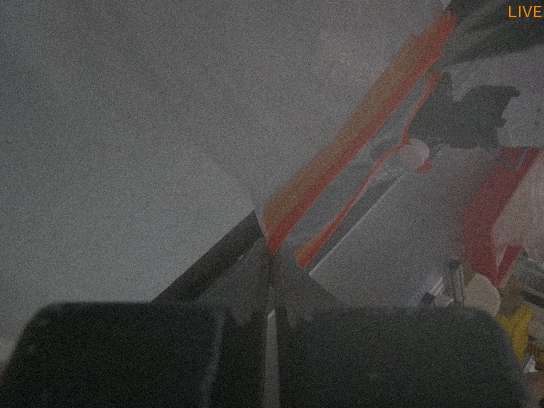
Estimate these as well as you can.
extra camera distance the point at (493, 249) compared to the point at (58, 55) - 53.1 cm
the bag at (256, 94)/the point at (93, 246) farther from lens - the bag at (256, 94)
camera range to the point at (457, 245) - 85.6 cm
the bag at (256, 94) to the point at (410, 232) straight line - 46.3 cm
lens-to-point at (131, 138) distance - 31.6 cm
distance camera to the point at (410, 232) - 68.3 cm
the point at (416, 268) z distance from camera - 75.1 cm
